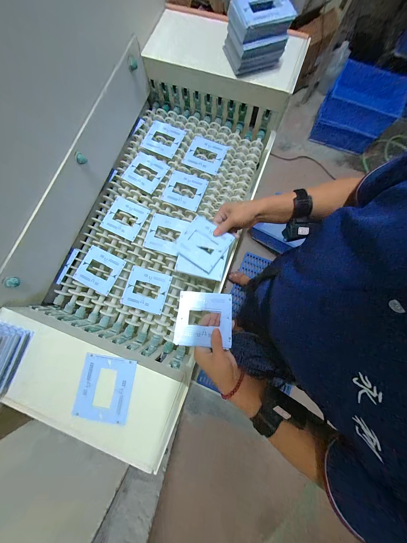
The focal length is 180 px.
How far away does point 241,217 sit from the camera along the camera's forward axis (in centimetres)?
38.8

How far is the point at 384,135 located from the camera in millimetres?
1519

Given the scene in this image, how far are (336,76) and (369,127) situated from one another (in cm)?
70.4

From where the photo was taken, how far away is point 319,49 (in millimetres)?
1484

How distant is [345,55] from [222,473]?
3.372 meters

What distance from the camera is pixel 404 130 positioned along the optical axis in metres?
1.516

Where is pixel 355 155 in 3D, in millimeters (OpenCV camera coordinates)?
(1342, -1024, 1586)

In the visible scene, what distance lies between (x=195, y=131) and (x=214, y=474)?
1743mm

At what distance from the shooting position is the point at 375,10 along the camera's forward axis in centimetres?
130.2

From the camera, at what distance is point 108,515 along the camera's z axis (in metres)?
0.432

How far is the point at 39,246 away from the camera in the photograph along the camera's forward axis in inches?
18.90

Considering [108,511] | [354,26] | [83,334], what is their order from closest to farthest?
[83,334] → [108,511] → [354,26]

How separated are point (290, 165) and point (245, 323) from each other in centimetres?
184.2

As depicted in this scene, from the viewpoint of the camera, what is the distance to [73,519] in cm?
39.9

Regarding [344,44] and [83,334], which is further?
[344,44]

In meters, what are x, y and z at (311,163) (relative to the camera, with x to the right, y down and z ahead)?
(1.020, -1.017, 1.696)

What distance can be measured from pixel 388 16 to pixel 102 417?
9.538ft

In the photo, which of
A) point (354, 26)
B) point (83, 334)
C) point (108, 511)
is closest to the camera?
point (83, 334)

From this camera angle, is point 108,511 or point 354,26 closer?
point 108,511

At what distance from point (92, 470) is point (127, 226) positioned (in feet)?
2.270

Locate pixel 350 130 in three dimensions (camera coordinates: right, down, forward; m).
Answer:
(1.203, -1.155, 1.468)

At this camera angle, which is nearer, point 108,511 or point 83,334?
point 83,334

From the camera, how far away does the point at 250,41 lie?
16.29 inches
